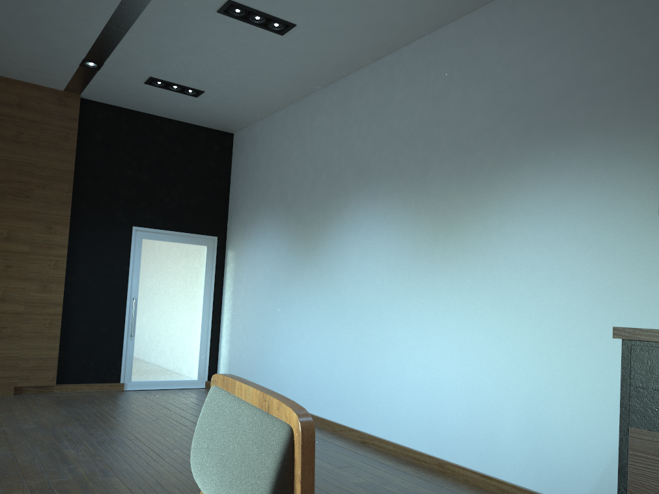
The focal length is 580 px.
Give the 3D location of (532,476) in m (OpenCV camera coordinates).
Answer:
(1.37, 1.54, 3.82)

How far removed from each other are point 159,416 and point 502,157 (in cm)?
426

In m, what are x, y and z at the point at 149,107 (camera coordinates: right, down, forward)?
(-2.35, -1.82, 7.62)

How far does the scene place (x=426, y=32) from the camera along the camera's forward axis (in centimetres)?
518

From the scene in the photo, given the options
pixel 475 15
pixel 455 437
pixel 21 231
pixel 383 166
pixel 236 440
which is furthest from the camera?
pixel 21 231

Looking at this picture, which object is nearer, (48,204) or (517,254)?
(517,254)

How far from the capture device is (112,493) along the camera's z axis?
3.55 metres

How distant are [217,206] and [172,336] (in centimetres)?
196

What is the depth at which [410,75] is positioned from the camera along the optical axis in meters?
5.35

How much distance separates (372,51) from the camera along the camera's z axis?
562cm

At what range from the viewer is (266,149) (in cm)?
764

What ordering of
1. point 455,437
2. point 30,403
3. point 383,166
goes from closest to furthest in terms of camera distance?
1. point 455,437
2. point 383,166
3. point 30,403

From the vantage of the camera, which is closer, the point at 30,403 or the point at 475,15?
the point at 475,15

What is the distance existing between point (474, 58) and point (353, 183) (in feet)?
5.71

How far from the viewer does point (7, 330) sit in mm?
6698

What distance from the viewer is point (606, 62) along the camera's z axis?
3744mm

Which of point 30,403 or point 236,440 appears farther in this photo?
point 30,403

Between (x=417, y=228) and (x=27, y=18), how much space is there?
4029mm

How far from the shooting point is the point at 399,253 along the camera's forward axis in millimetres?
5204

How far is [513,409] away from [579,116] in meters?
2.04

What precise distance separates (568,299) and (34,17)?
5.14m

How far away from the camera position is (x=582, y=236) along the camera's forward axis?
3.73 meters

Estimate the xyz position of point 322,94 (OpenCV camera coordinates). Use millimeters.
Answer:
(-85, -1729, 6621)
